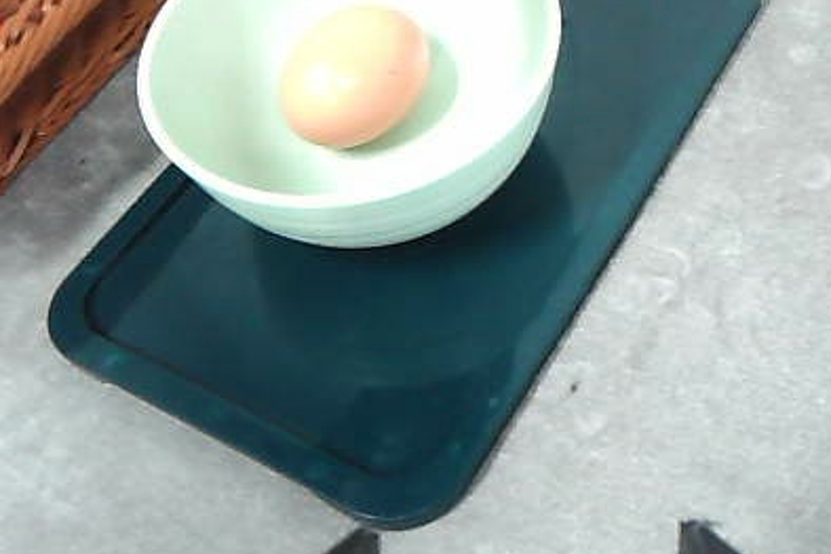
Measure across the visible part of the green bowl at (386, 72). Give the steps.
Actual span ≈ 12.2 cm
Edge pixels: (140, 72), (551, 72)
Span in the image = 551 - 140 = 411 px
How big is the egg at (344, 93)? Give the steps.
Actual span ≈ 5.1 cm
Edge pixels: (320, 143), (387, 9)
Span in the image = √((387 - 320)² + (143 - 9)²) = 150 px
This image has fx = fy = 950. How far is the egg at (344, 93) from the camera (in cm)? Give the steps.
Distance = focal length × actual span / span in the image = 950 × 5.1 / 150 = 32.3 cm
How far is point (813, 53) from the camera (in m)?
0.36
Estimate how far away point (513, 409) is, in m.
0.30
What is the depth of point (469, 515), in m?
0.28
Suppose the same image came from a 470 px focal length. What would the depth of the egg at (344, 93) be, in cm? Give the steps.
Distance = focal length × actual span / span in the image = 470 × 5.1 / 150 = 16.0 cm
